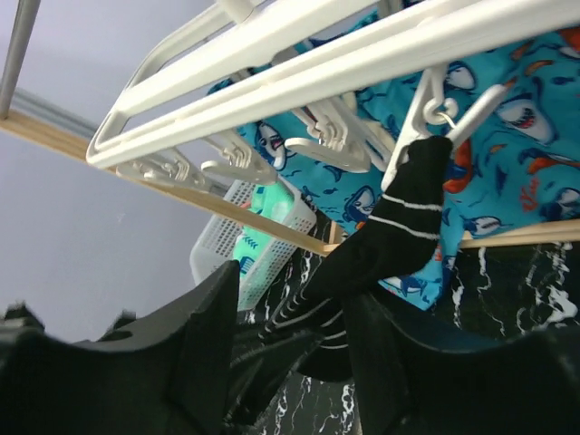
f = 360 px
### I'd like the distance from the camera to pixel <65, 273>.
83.0 cm.

### how far is it pixel <480, 90> to pixel <40, 208>
91.4 cm.

### i need the depth for pixel <18, 212>
78.4 cm.

### Measure how far pixel <127, 362> and pixel <259, 243> are from each other.
74.7 cm.

### If you measured from the camera, how much farther would pixel <40, 208> be than pixel <458, 195>?
44.4 cm.

### i need the depth for pixel <480, 90>
26.4 cm.

### i need the depth for pixel <259, 243>
79.3 cm.

